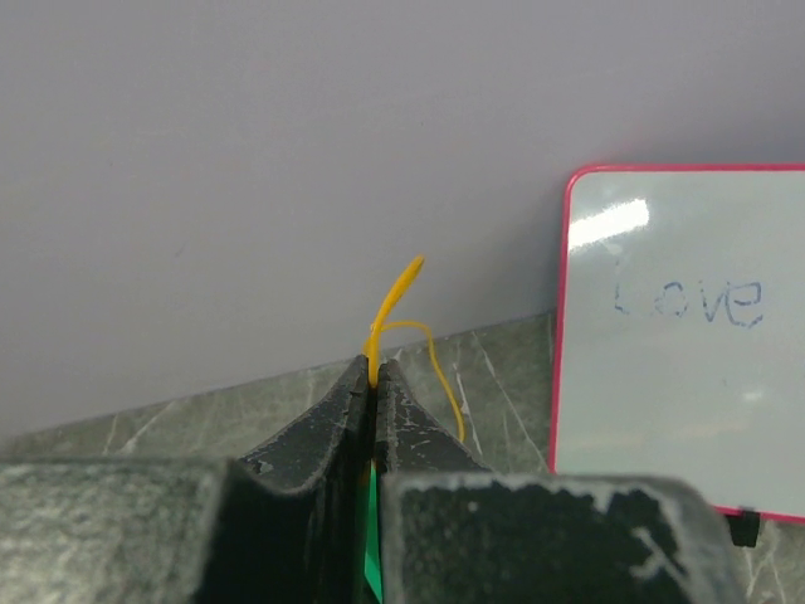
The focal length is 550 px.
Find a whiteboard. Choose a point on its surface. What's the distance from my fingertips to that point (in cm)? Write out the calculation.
Where the fingertips would meet: pixel (377, 369), depth ≈ 14.9 cm
Whiteboard: pixel (743, 371), depth ≈ 45.7 cm
Ahead = object depth - fingertip depth = 45.7 - 14.9 = 30.8 cm
Right of the fingertips ≈ 29.8 cm
Down from the fingertips ≈ 3.9 cm
Distance = sqrt(ahead^2 + right^2 + down^2) = sqrt(30.8^2 + 29.8^2 + 3.9^2) = 43.0 cm
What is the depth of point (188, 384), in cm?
60.8
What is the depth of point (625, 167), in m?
0.462
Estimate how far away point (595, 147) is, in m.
0.456
